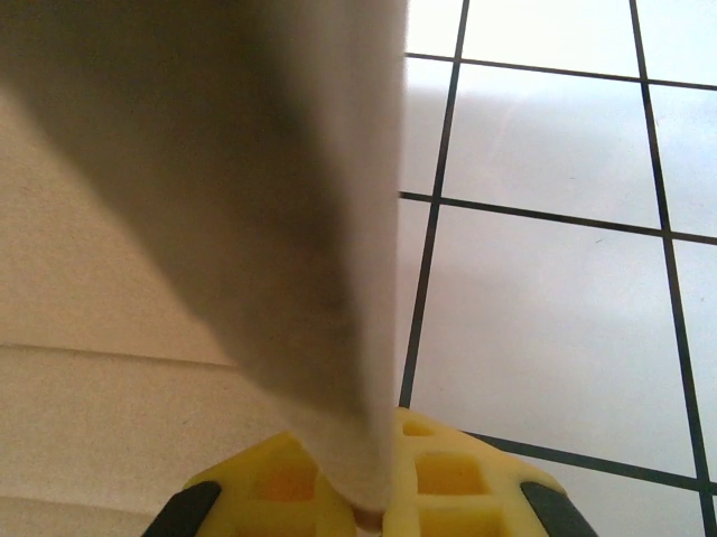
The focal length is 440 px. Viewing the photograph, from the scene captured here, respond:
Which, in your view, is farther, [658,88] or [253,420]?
[658,88]

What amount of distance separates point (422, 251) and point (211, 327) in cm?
9.1

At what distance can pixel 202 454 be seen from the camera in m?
0.15

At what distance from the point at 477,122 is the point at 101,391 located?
20.6 centimetres

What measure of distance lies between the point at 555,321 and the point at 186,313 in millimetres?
141

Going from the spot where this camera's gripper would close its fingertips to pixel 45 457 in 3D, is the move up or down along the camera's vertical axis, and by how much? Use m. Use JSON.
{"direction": "down", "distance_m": 0.030}

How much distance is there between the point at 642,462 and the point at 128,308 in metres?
0.19

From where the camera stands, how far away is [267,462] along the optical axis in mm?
70

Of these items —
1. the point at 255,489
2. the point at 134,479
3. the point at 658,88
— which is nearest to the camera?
the point at 255,489

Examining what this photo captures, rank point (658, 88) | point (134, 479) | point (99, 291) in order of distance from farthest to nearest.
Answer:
point (658, 88)
point (99, 291)
point (134, 479)

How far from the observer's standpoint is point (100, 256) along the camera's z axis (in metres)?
0.17

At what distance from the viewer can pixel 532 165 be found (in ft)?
0.69

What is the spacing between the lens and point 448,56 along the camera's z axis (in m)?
0.25

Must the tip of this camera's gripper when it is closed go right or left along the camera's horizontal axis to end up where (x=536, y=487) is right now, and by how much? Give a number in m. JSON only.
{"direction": "right", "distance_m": 0.023}

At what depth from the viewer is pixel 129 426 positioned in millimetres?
156

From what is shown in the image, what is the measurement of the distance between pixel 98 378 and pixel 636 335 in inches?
8.05

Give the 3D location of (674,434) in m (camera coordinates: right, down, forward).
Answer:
(0.109, 0.056, 0.151)

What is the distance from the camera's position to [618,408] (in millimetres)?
155

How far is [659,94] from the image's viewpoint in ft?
0.75

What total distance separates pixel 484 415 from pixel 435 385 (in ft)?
0.07

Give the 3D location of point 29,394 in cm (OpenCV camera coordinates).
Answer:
(-12.2, 4.5, 16.2)

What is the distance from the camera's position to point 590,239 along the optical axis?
0.618ft

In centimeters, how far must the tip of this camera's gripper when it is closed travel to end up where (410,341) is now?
7.9

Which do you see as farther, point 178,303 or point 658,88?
point 658,88

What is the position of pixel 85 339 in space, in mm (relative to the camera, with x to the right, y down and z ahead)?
(-105, 26, 169)

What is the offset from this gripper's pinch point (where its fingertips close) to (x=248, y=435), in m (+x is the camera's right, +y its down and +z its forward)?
(-0.040, 0.022, 0.060)

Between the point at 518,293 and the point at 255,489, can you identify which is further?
the point at 518,293
